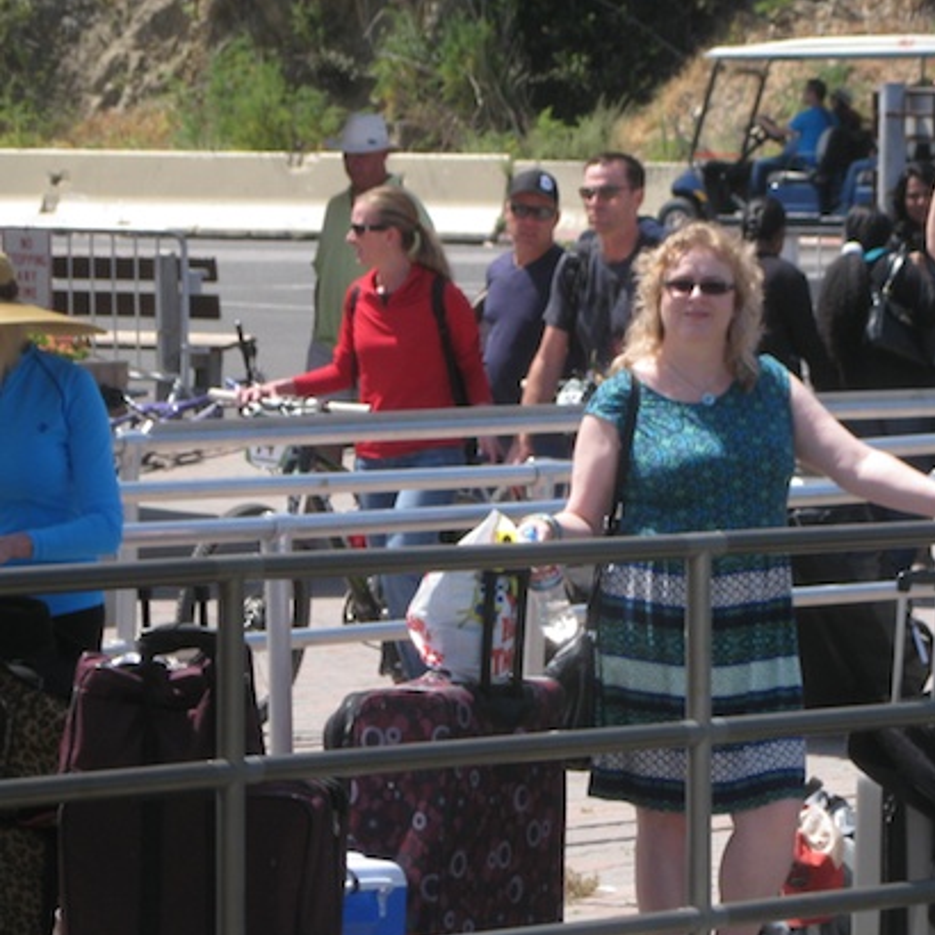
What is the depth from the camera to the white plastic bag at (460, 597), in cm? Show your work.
Opposite edges: (500, 511), (493, 683)
True size parallel to the image plane ≈ 33.3 cm
Size in pixels = √((500 - 493)² + (683 - 511)²) = 172 px
Focal length ≈ 6370 px
Distance from the camera = focal length · true size / size in pixels = 6370 · 33.3 / 172 = 1233.3 cm
